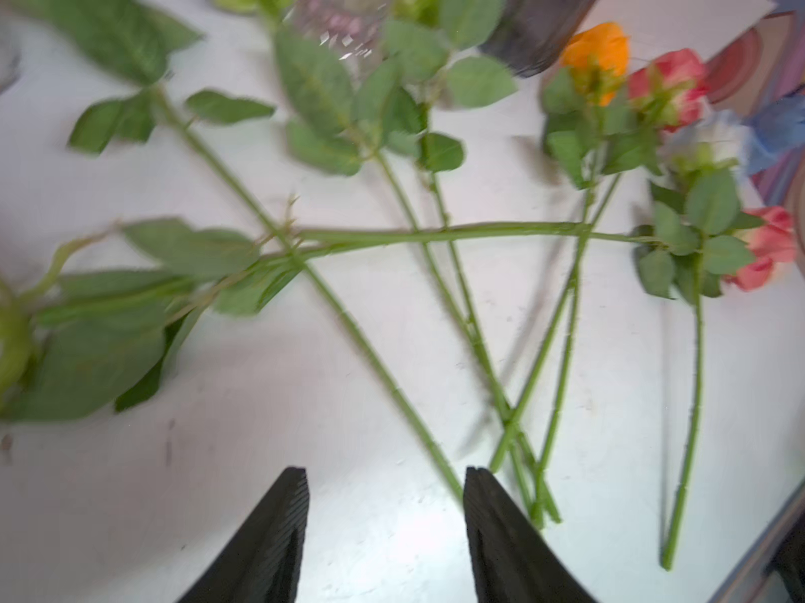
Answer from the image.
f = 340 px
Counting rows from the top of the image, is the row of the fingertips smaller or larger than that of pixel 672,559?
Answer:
Smaller.
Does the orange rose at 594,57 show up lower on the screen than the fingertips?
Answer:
No.
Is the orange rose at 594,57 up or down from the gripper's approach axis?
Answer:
Up.
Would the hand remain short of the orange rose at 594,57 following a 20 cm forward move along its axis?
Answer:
Yes.
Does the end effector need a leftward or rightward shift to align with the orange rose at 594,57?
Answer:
Right.
